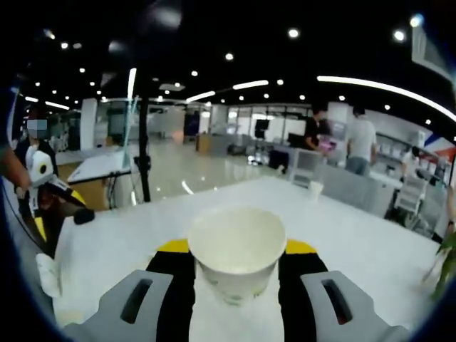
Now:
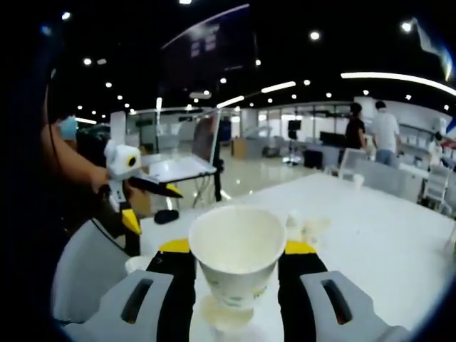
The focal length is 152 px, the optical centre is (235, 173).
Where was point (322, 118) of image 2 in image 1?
[293, 120]
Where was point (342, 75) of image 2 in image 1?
[318, 77]
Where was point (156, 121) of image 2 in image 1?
[127, 111]
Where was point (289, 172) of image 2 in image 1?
[254, 171]
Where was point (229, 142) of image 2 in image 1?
[195, 136]
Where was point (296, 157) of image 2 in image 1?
[261, 157]
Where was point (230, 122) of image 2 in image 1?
[199, 117]
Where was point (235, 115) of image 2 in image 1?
[206, 110]
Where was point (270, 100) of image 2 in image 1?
[241, 98]
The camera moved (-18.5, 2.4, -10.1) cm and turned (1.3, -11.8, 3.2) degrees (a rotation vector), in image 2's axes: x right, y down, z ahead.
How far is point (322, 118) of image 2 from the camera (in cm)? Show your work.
In image 1: (293, 120)
Lens distortion: too large to triangulate
Depth ≈ 463.6 cm
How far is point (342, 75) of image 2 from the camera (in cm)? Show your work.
In image 1: (318, 77)
Lens distortion: too large to triangulate
Depth ≈ 220.8 cm
